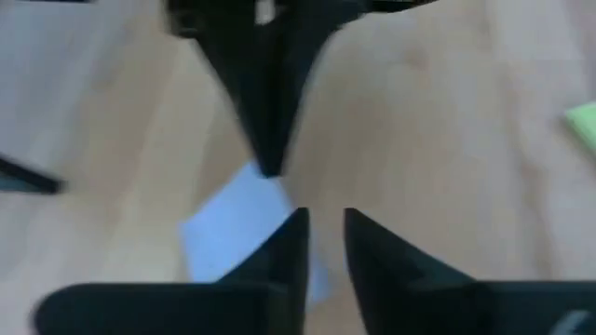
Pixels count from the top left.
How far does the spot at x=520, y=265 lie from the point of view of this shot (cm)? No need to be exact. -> 15 cm
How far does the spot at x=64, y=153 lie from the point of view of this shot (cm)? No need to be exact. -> 21 cm
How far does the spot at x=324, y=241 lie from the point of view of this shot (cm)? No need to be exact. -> 16 cm
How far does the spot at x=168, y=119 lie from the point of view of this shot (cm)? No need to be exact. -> 21 cm
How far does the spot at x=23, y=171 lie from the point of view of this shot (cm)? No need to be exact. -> 18 cm
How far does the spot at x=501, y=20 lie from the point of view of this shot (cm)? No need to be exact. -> 20 cm
